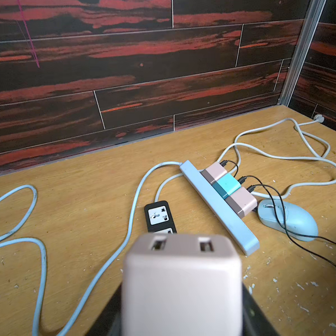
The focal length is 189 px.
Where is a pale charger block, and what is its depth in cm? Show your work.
Pixel: (181, 279)
Endpoints: (122, 283), (242, 283)
Size in pixels = 242 - 122 = 120 px
True size ≈ 4.1 cm
Distance = focal length · true size / size in pixels = 189 · 4.1 / 120 = 6.5 cm
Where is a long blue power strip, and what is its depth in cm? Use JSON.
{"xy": [219, 209], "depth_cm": 34.4}
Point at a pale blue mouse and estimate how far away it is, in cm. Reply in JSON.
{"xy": [288, 218], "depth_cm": 34.3}
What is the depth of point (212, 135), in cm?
61.2
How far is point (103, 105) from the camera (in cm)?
51.3
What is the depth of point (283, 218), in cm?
34.6
